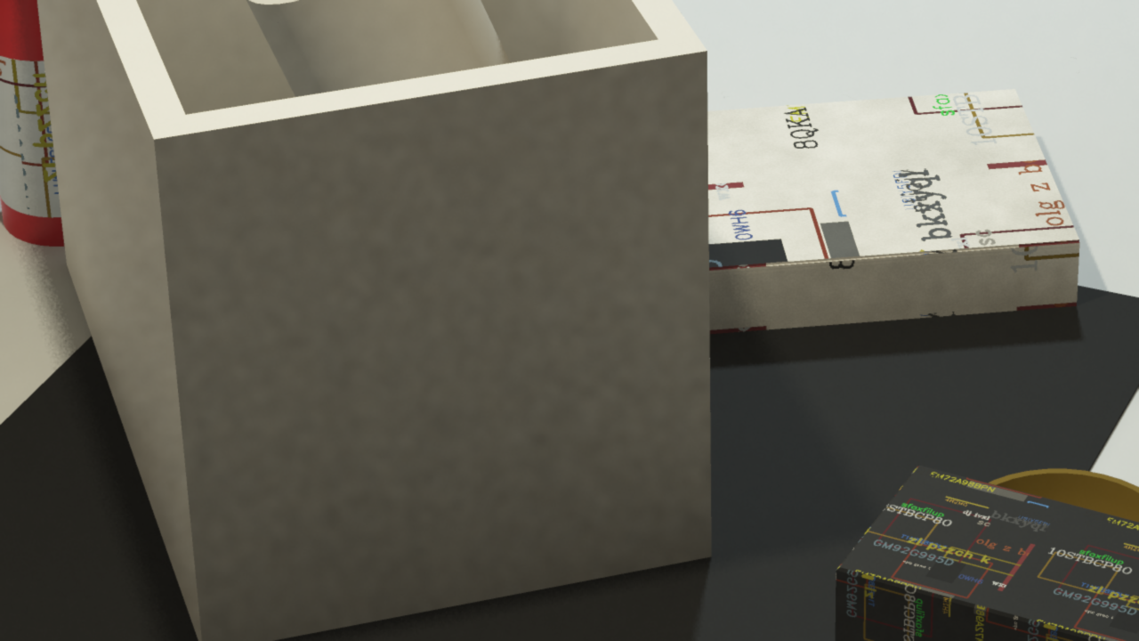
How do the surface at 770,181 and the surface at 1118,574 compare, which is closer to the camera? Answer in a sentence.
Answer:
The surface at 1118,574 is in front.
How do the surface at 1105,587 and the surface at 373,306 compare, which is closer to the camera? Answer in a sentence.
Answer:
The surface at 1105,587 is in front.
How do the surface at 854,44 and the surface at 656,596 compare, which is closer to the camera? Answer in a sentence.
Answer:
The surface at 656,596 is in front.
